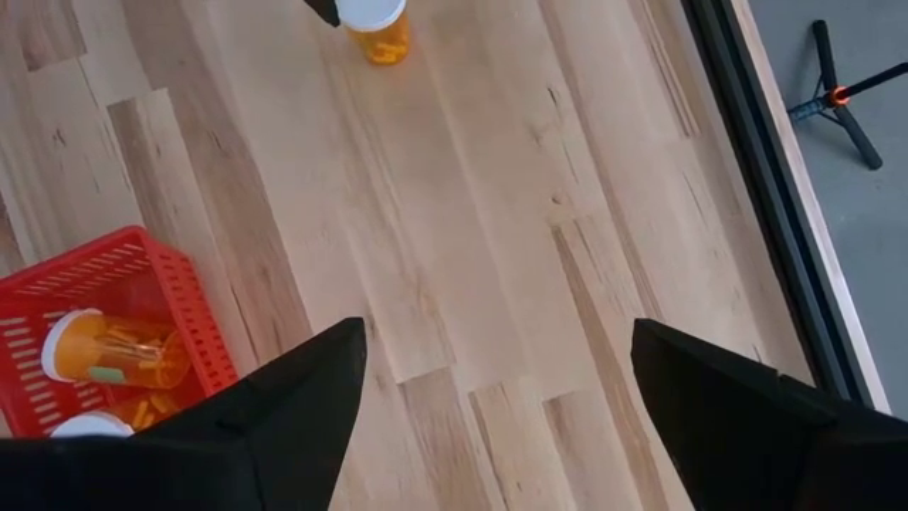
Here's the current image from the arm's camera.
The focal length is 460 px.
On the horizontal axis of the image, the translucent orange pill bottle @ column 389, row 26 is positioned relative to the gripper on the left.
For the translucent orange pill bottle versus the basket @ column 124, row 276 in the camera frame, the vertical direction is up.
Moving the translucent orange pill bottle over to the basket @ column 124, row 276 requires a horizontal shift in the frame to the left.
